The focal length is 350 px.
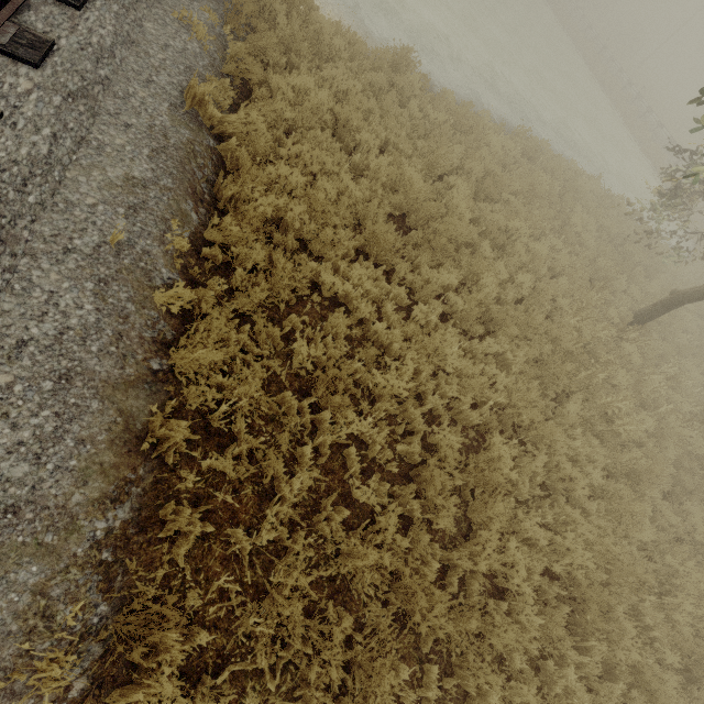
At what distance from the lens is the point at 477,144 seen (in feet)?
32.1

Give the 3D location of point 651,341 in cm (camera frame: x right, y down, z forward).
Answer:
(788, -27, 926)

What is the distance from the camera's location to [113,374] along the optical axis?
10.2 feet

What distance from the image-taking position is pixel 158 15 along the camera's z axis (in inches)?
211

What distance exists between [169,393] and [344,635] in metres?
2.93

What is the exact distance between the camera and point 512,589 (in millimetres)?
4375

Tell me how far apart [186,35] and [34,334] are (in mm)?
5448

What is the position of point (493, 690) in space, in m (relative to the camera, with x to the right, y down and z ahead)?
(1.58, 3.78, 3.93)

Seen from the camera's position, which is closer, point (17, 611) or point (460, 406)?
point (17, 611)

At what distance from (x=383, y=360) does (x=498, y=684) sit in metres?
3.94

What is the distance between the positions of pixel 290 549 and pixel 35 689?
6.34 feet

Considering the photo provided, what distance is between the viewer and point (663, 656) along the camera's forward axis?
509 centimetres

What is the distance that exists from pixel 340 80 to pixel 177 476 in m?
8.01

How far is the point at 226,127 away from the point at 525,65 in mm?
23049

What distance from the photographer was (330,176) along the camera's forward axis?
20.2 feet

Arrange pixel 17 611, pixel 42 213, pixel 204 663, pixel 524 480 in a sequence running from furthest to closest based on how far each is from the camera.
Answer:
pixel 524 480, pixel 42 213, pixel 204 663, pixel 17 611

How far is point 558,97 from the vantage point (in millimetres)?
20531

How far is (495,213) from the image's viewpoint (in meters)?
8.10

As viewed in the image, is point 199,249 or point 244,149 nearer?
point 199,249

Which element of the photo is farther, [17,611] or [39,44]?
[39,44]

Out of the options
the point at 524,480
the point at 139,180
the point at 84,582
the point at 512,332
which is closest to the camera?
the point at 84,582

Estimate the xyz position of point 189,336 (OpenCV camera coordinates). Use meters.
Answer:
(-1.70, -0.17, 3.69)
